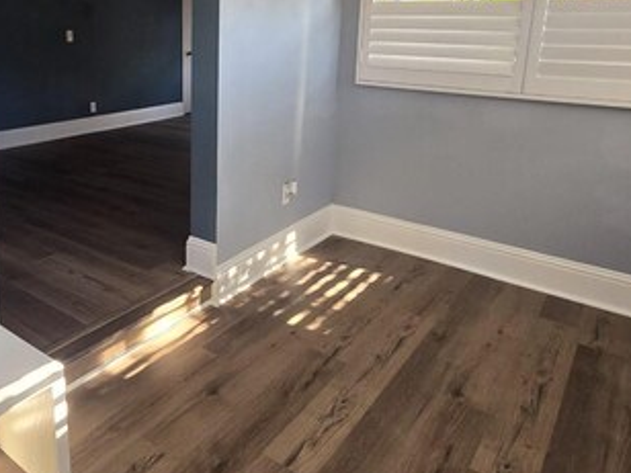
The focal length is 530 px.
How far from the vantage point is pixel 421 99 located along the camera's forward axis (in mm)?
3169

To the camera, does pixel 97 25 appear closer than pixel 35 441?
No

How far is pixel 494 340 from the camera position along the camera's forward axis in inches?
107

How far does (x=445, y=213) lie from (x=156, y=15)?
4.58m

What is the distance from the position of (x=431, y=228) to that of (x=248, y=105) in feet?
4.59

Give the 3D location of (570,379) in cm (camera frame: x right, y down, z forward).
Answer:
(97, 53, 253)

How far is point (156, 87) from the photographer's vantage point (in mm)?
6299

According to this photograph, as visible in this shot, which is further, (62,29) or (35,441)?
(62,29)

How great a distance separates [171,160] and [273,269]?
78.9 inches

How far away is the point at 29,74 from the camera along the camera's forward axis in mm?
4677

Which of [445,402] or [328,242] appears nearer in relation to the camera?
[445,402]

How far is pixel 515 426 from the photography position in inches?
87.8

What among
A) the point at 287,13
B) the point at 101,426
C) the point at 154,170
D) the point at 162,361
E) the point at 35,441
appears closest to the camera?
the point at 35,441

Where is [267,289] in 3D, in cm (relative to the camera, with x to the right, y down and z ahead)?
(-28, 26, 292)

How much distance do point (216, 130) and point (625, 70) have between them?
6.20 ft

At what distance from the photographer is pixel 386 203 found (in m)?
3.47

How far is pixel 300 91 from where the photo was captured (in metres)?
2.97

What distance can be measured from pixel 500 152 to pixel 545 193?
11.4 inches

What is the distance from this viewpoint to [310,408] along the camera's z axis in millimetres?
2157

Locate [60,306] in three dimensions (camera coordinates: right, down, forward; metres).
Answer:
(-1.14, 0.31, 2.26)

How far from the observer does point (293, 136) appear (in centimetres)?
301

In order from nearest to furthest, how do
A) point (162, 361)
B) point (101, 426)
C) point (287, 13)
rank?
point (101, 426) < point (162, 361) < point (287, 13)

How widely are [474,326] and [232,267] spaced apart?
3.84 feet
